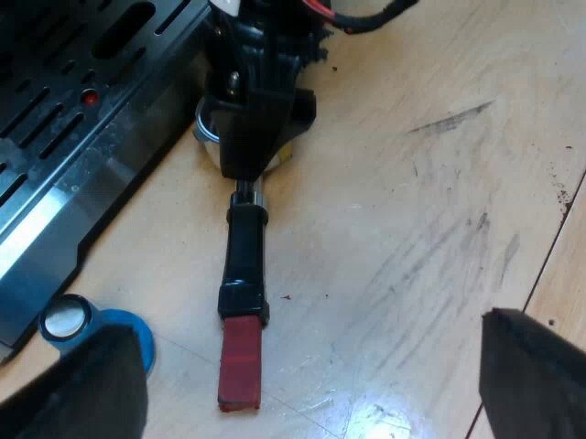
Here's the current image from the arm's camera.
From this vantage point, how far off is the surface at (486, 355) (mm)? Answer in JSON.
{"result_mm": 118}

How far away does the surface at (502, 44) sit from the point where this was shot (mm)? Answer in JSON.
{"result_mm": 427}

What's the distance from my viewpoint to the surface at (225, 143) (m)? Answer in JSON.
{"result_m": 0.300}

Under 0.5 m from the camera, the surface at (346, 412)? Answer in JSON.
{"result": true}

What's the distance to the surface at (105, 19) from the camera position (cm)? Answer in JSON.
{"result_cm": 36.5}

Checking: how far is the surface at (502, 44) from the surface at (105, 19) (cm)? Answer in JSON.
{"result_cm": 28.8}

